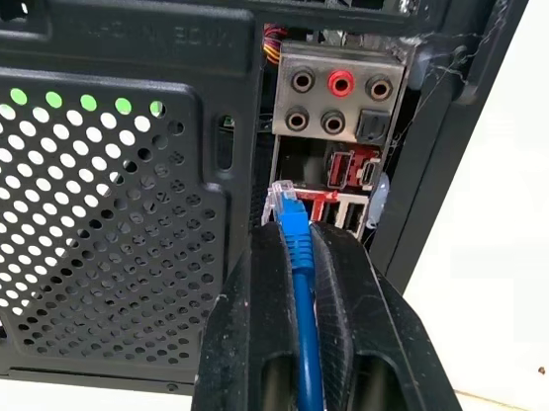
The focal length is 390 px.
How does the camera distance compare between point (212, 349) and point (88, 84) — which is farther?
point (88, 84)

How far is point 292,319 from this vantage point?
0.064m

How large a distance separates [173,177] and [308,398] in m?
0.086

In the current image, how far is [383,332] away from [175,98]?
0.285 feet

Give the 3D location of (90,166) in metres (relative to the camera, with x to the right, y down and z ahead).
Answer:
(-0.062, -0.013, 0.127)

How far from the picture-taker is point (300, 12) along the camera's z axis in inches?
4.09

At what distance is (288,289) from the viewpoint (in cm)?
6.8

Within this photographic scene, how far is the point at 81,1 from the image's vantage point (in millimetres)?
99

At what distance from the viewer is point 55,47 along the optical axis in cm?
10.6

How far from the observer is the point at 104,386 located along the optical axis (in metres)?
0.201

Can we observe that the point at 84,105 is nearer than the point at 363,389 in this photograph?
No

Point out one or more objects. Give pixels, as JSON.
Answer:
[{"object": "blue ethernet cable", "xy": [298, 259]}]

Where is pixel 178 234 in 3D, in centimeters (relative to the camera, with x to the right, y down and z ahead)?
(-3.6, 1.1, 14.7)

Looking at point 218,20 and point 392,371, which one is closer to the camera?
point 392,371

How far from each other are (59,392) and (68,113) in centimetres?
15.7

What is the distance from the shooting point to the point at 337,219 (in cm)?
14.5

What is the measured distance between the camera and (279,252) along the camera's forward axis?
0.077 meters

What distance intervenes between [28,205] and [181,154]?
6.2cm
